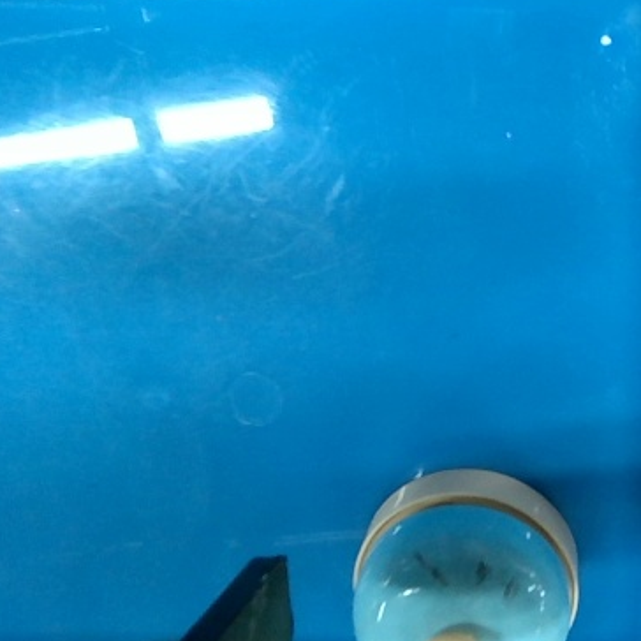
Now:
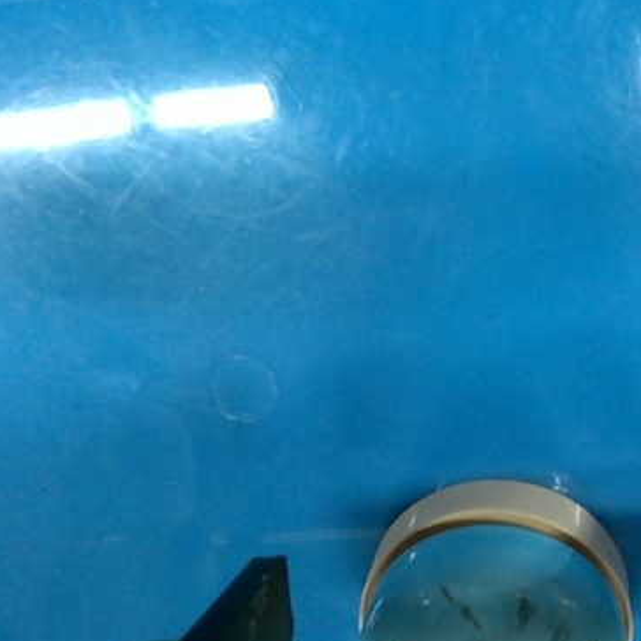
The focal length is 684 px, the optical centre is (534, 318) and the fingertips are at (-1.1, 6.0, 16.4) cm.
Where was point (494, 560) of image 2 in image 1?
[458, 533]
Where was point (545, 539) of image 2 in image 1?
[499, 514]
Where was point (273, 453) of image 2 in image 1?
[280, 453]
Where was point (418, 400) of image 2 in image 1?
[398, 404]
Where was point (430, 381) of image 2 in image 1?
[407, 387]
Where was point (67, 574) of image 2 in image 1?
[90, 575]
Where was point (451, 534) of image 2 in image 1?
[425, 513]
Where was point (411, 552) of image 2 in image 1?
[394, 528]
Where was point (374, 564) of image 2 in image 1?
[366, 538]
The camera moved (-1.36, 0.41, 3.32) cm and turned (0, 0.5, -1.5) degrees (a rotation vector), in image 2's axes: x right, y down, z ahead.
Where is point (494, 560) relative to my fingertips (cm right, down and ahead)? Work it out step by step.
Match in image 1: (458, 533)
Lens distortion: small
With the camera's turn undone = (458, 533) rotated by (0, -0.5, 1.5) degrees = (446, 531)
Shift in x = 446 - 494 = -48 px
Pixels from centre = 446 - 534 = -88 px
Depth = (focal length * move right - pixels from centre * move ahead) / shift = (684 * (-1.36) - (-88) * 3.32) / (-48) = (-930.24 - (-292.16)) / (-48) = -638.08 / (-48) = 13.3 cm
Right of the camera = (x - centre x) * depth / focal length = (494 - 534) * 13.3 / 684 = -0.8 cm
Down from the camera = (y - centre y) * depth / focal length = (560 - 318) * 13.3 / 684 = 4.7 cm
From the fingertips = (right, down, depth) - fingertips = (-0.8, 4.7, 13.3) - (-1.1, 6.0, 16.4) = (0.3, -1.3, -3.1) cm
If I closed now, would that point be between the fingertips? maybe
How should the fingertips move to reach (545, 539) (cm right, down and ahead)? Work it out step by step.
Match in image 1: (499, 514)
Lens distortion: small
With the camera's turn undone = (499, 514) rotated by (0, -0.5, 1.5) degrees = (488, 513)
Shift in x = 488 - 545 = -57 px
Pixels from centre = 488 - 534 = -46 px
Depth = (focal length * move right - pixels from centre * move ahead) / shift = (684 * (-1.36) - (-46) * 3.32) / (-57) = (-930.24 - (-152.72)) / (-57) = -777.52 / (-57) = 13.6 cm
Right of the camera = (x - centre x) * depth / focal length = (545 - 534) * 13.6 / 684 = 0.2 cm
Down from the camera = (y - centre y) * depth / focal length = (539 - 318) * 13.6 / 684 = 4.4 cm
From the fingertips = (right, down, depth) - fingertips = (0.2, 4.4, 13.6) - (-1.1, 6.0, 16.4) = (1.3, -1.6, -2.8) cm
If I closed now, would that point be between the fingertips? no
